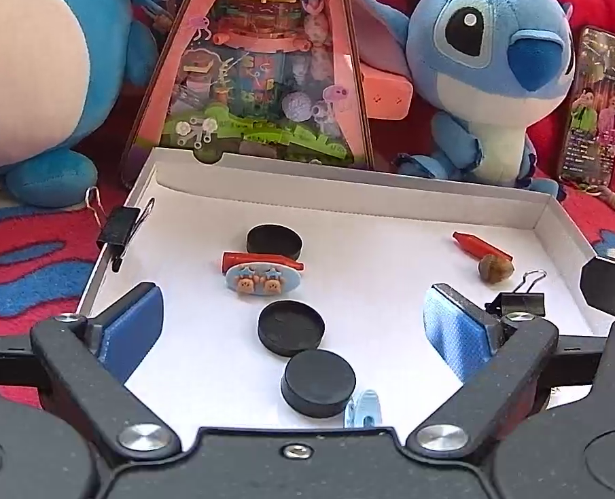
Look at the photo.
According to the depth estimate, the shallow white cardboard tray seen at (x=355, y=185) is fourteen inches from the camera.
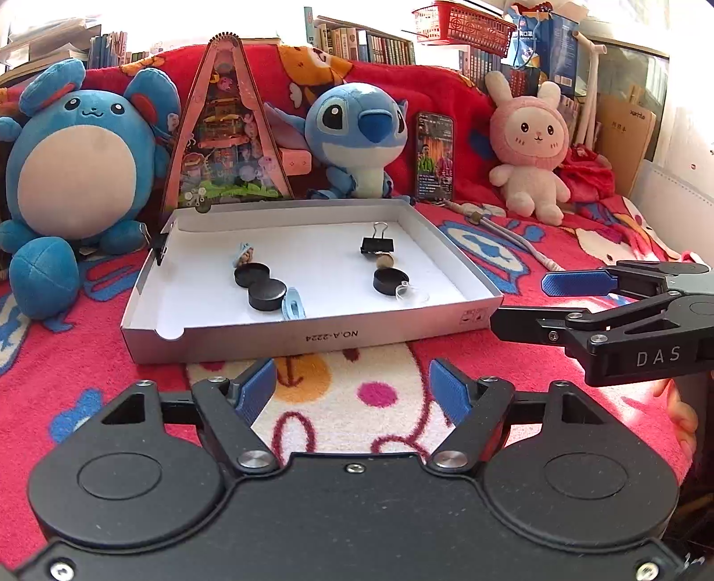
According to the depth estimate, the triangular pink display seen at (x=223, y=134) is fourteen inches from the camera.
